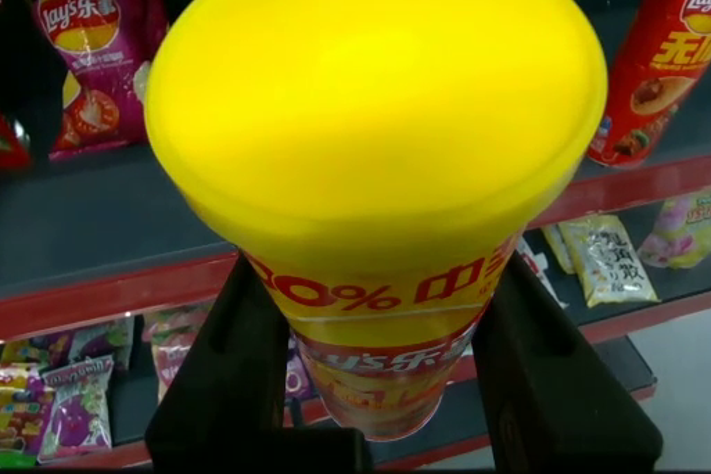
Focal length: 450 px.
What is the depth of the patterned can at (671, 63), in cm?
37.7
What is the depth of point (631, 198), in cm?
44.9
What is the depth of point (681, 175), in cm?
44.7
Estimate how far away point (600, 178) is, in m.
0.43
